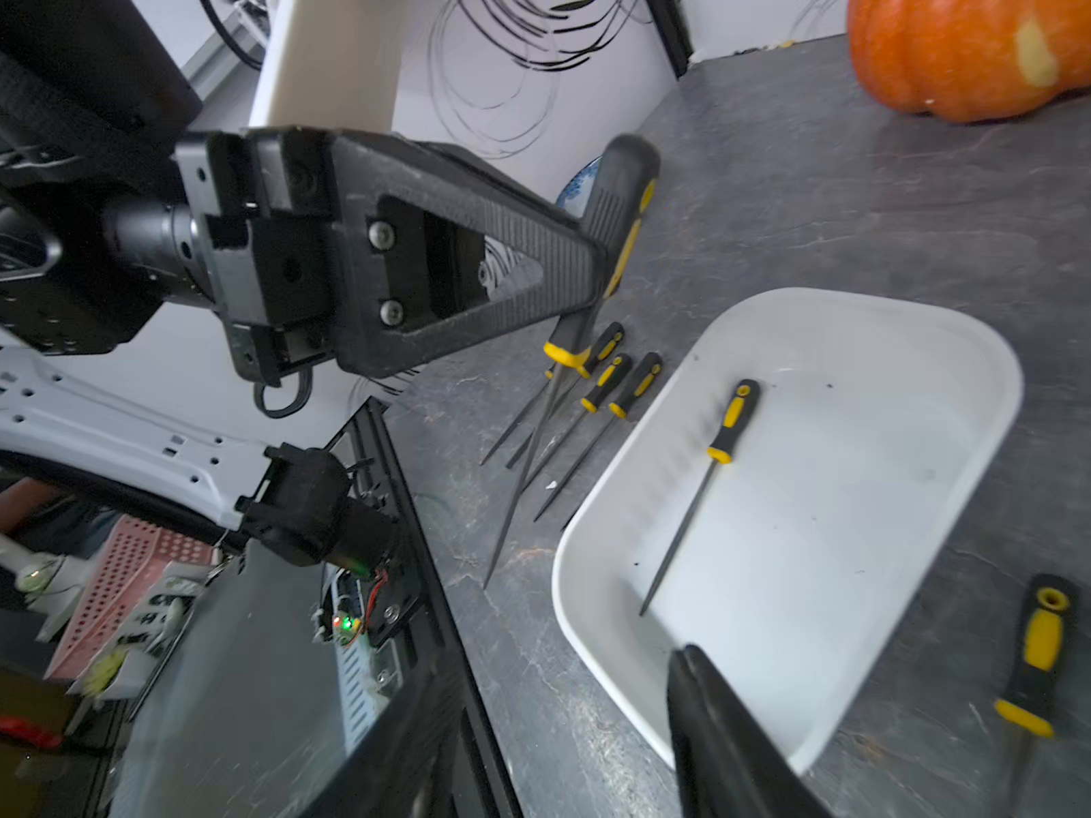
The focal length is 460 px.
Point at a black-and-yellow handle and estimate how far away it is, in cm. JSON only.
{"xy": [1023, 705], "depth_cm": 18.4}
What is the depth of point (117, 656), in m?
0.649
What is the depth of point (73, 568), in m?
1.002
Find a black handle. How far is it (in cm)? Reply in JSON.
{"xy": [746, 393], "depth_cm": 32.4}
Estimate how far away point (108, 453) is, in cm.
34.2
